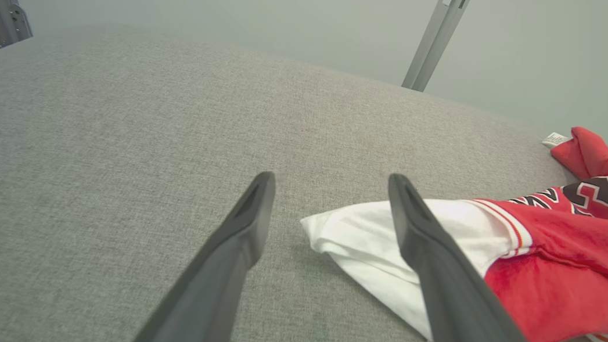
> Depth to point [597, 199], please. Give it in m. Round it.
0.24 m from the camera.
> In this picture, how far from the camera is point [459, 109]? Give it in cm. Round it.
That's 40 cm.
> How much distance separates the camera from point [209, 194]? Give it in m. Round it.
Maybe 0.19 m.
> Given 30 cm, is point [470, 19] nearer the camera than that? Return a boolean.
false
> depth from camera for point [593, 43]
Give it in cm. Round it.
It's about 63 cm away.
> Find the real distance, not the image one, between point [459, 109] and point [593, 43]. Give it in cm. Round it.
Estimated: 61 cm.
